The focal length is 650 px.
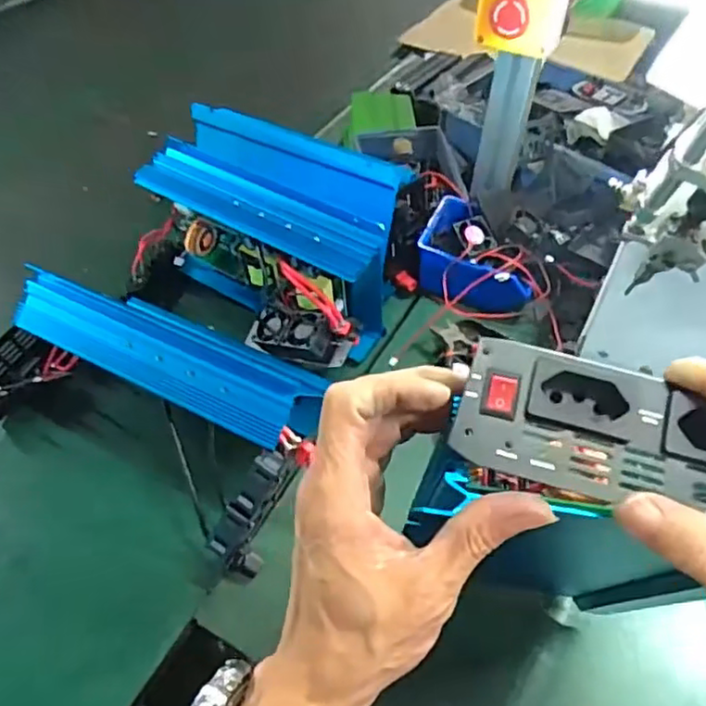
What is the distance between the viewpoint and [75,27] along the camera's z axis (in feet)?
5.07

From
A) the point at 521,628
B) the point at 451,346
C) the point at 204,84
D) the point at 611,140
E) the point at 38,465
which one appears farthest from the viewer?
the point at 204,84

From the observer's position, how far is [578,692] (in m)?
0.48

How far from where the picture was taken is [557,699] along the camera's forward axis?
472mm

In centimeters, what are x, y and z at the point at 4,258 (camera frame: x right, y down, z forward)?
(-69.0, -18.8, 128.4)

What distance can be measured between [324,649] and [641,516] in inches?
5.31

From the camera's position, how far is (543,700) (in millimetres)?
470

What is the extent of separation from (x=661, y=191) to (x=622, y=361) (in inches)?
7.64

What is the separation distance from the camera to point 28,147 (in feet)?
4.53

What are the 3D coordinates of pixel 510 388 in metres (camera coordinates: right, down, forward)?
(0.066, 0.015, 0.271)

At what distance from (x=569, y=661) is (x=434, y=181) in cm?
56.2

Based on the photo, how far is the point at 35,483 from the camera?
57.8 cm

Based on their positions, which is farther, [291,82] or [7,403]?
[291,82]

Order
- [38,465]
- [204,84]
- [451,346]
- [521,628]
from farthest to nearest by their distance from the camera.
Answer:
[204,84] > [451,346] > [38,465] > [521,628]

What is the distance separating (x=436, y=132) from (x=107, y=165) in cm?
102.2

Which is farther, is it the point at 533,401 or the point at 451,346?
the point at 451,346

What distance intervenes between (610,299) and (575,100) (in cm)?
48.4

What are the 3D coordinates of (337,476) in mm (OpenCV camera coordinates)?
(-6, 49, 258)

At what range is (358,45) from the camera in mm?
2041

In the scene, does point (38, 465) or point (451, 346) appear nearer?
point (38, 465)

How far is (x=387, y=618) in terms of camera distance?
0.847 feet

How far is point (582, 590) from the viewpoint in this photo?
0.50 metres

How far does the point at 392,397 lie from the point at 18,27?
160.8 cm
